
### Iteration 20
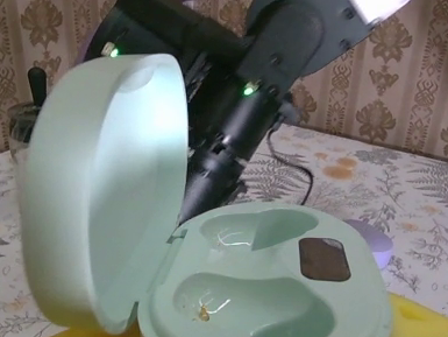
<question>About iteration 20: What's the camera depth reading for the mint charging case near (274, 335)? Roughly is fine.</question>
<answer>69 mm.</answer>
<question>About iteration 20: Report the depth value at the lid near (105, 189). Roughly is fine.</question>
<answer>72 mm.</answer>

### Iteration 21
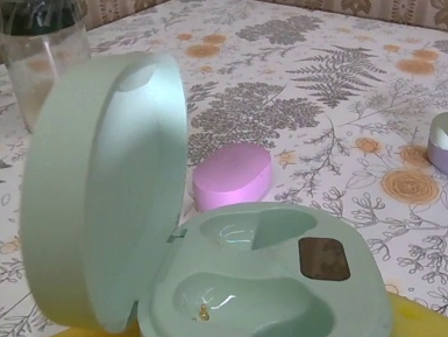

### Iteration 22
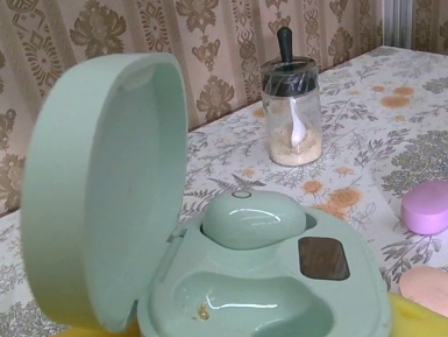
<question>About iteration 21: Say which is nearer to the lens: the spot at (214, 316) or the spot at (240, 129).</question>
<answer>The spot at (214, 316).</answer>
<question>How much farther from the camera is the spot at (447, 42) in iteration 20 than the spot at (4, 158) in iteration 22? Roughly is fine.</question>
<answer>128 mm.</answer>
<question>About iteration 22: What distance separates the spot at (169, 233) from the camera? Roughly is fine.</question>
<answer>91 mm.</answer>
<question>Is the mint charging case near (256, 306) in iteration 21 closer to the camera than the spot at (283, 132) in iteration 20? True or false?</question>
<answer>True.</answer>
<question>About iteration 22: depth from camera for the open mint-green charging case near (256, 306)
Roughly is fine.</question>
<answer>72 mm.</answer>
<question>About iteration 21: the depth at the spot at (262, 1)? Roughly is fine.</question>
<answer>687 mm.</answer>
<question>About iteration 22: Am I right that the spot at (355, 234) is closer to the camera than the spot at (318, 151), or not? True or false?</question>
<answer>True.</answer>
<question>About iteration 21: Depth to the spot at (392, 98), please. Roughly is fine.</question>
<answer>414 mm.</answer>
